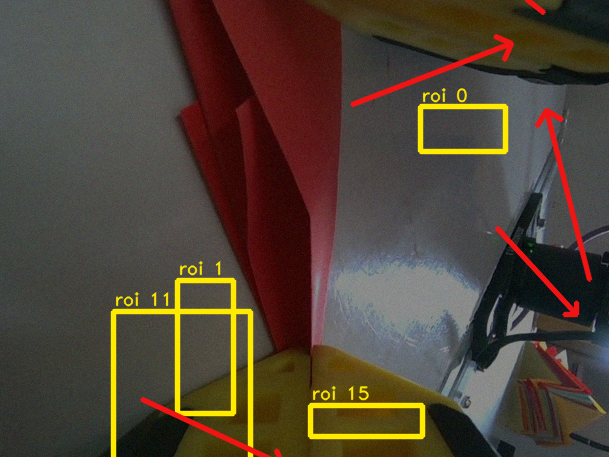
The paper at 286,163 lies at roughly 7.3 cm from the camera.
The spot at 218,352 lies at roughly 7.5 cm from the camera.
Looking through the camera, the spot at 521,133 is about 28.4 cm away.
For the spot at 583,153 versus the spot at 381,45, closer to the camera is the spot at 381,45.
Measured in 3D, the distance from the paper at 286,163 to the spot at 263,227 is 1.3 cm.
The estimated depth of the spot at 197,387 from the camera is 7.2 cm.
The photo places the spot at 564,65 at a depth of 6.9 cm.
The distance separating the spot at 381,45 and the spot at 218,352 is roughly 8.6 cm.
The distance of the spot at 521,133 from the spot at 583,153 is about 35.2 cm.
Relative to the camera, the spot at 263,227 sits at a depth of 7.4 cm.
